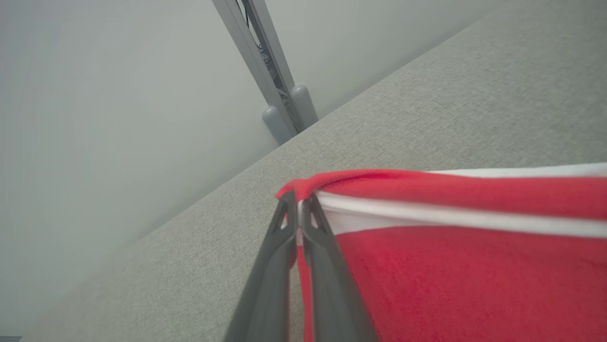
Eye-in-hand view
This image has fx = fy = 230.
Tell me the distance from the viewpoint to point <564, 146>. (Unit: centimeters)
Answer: about 15.2 cm
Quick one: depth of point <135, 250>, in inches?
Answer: about 9.5 in
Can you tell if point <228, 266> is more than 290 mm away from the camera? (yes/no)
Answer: no
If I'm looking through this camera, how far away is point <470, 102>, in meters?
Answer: about 0.198 m
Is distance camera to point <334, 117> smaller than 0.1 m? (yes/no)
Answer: no
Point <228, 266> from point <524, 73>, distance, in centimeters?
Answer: about 30.5 cm
